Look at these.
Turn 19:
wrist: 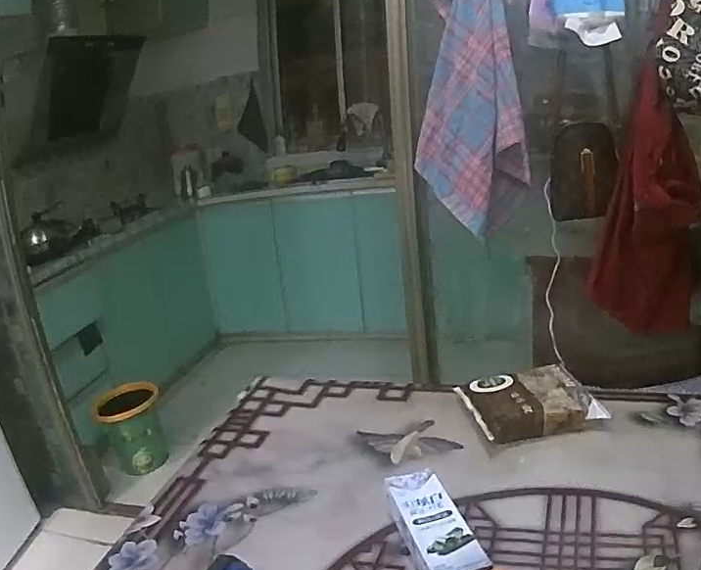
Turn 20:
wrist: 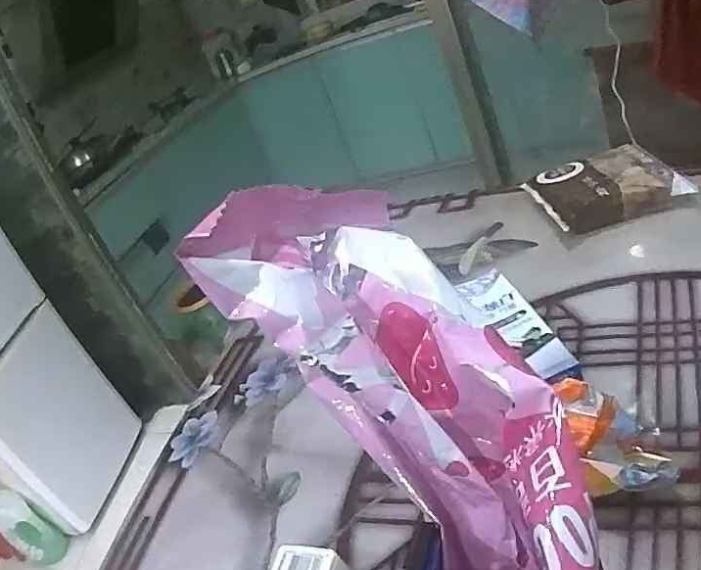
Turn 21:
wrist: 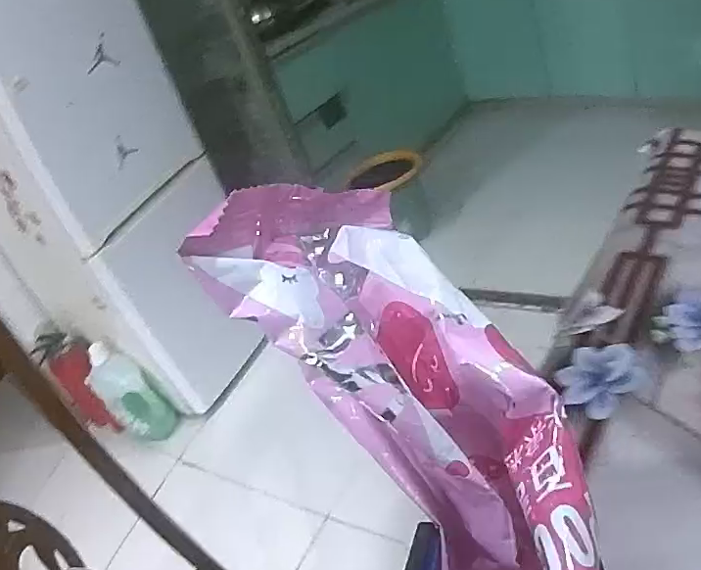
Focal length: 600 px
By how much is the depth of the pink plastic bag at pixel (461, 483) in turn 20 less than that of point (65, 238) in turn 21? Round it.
1.3 m
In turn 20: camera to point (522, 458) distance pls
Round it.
0.1 m
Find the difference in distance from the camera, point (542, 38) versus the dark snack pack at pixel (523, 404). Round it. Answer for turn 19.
0.4 m
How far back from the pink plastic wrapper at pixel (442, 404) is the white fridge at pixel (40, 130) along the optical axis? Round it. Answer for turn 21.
1.2 m
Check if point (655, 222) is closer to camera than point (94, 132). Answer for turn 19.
Yep
